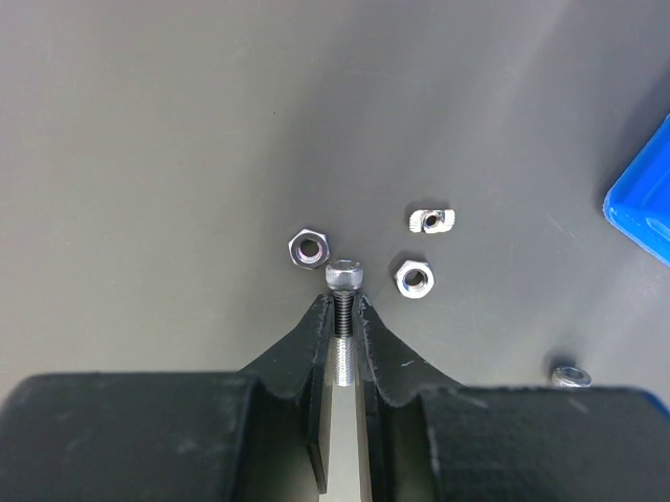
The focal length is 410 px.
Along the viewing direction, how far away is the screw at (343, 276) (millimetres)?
That's 139 mm.
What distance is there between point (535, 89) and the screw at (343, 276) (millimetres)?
Best guess: 88 mm.
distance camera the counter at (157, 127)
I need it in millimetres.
Roughly 136 mm.
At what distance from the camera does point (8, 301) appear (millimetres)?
That's 152 mm.
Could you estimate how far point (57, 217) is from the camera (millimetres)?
Close to 144 mm.
